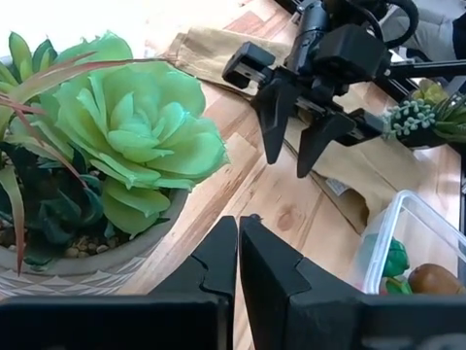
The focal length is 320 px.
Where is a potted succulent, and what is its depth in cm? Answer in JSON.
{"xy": [432, 121], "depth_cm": 47.9}
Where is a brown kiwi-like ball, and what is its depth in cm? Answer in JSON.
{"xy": [432, 280], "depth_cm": 34.6}
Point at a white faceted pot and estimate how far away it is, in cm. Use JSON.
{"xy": [93, 275], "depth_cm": 14.0}
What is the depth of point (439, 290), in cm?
34.0
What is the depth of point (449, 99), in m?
0.48
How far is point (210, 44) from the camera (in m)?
0.45
